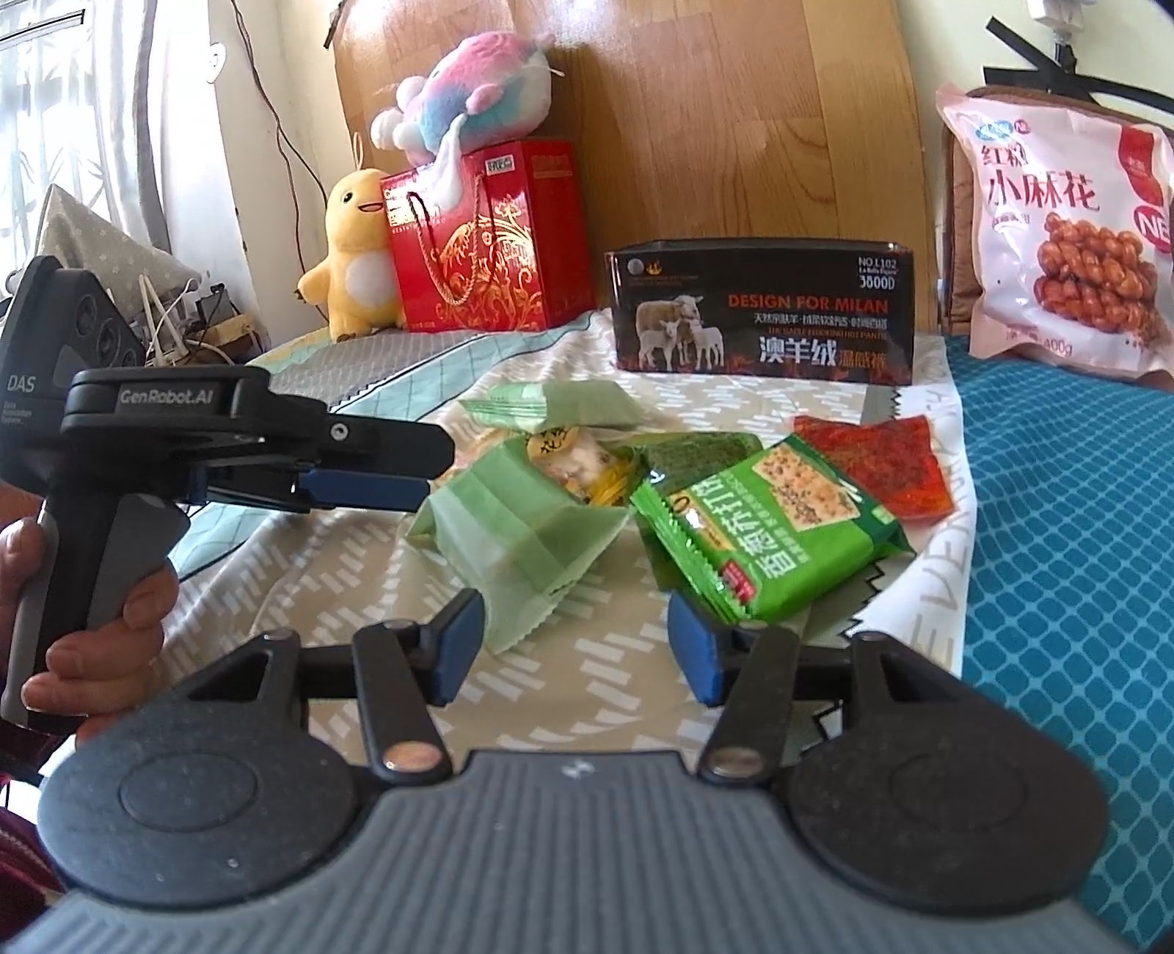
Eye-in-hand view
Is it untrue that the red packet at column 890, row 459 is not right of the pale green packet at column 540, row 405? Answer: yes
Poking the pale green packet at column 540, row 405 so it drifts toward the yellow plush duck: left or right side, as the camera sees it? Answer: right
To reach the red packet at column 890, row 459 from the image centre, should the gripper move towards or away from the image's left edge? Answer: away from
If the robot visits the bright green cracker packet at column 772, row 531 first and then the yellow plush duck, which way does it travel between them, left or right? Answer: left
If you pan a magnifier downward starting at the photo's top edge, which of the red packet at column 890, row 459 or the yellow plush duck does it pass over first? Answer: the yellow plush duck
